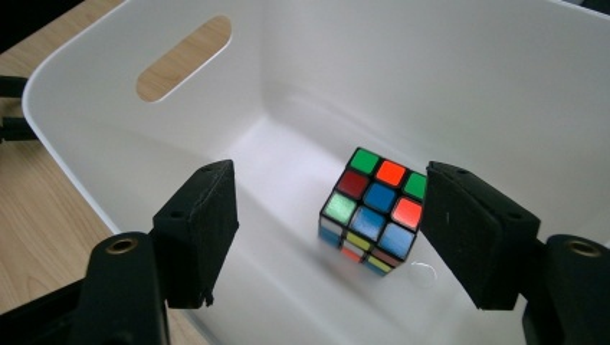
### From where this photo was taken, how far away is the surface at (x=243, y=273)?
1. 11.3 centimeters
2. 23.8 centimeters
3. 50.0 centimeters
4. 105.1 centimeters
2

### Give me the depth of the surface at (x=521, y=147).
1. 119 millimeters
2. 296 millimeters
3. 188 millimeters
3

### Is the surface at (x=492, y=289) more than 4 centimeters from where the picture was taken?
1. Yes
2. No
1

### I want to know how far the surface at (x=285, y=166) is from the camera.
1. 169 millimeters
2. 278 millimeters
2

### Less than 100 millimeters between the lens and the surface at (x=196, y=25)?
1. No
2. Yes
1

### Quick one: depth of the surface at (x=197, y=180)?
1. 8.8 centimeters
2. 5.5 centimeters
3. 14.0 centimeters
1

